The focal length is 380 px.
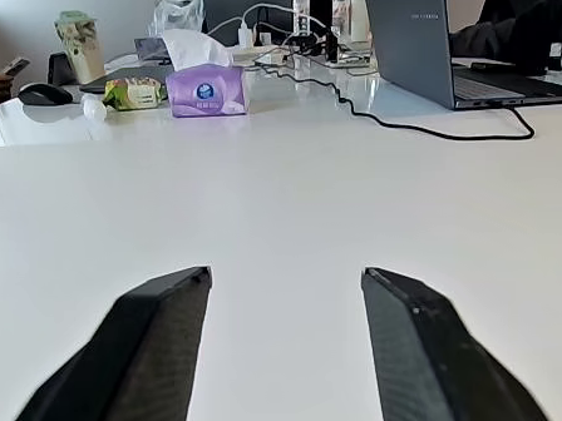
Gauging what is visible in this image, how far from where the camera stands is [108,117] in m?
0.691

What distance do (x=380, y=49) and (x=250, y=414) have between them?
796 millimetres

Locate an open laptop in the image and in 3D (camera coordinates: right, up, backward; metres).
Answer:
(420,15), at (0.208, 0.285, -0.598)

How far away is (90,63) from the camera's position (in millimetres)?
943

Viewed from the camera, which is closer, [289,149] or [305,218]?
[305,218]

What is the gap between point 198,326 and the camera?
3.63 inches

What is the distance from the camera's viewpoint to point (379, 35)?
0.789 m

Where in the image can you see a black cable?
[420, 129]

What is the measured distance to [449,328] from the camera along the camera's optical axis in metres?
0.063

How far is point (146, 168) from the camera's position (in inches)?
17.87

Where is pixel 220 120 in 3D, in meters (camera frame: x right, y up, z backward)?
(-0.096, 0.140, -0.634)

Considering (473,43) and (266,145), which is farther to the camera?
(473,43)

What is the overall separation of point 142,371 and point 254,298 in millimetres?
173

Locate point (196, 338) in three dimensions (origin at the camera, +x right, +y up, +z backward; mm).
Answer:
(-21, -31, -90)

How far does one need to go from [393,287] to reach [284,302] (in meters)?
0.153

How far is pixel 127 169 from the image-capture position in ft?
1.487

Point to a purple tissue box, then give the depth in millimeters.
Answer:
(205, 89), 621 millimeters

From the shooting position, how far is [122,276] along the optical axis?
0.262 m

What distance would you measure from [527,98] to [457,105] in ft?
0.375
